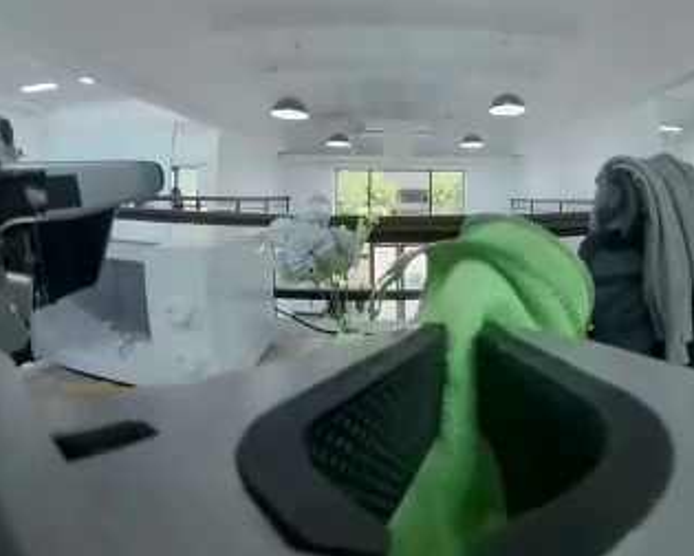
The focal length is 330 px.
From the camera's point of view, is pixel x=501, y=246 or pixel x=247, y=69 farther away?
pixel x=247, y=69
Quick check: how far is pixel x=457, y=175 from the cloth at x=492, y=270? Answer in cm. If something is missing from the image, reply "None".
755
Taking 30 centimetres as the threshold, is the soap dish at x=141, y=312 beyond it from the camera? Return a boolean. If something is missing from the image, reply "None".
None
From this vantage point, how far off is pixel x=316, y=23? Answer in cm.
376
